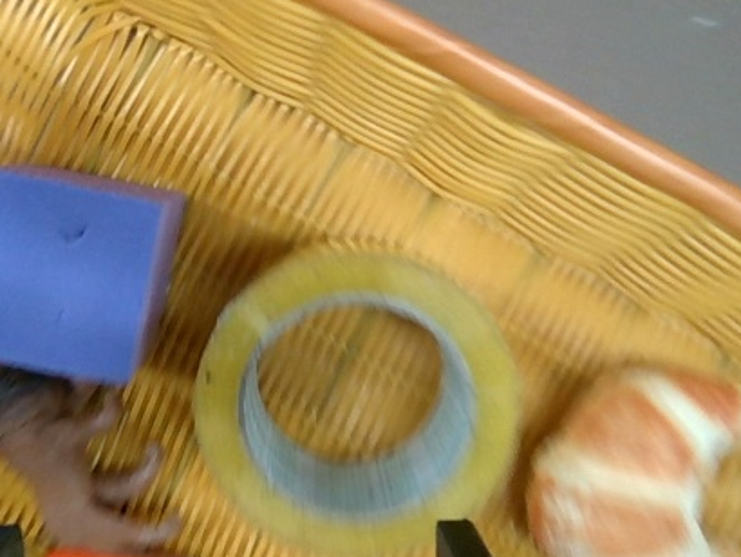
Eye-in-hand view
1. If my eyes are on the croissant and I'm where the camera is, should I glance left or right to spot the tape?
Left
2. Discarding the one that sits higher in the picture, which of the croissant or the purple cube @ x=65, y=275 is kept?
The croissant
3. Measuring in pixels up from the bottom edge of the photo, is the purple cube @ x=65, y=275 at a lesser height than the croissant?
No
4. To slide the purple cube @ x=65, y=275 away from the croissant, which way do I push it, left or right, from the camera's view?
Left
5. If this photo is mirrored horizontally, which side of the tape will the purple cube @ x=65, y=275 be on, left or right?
Right
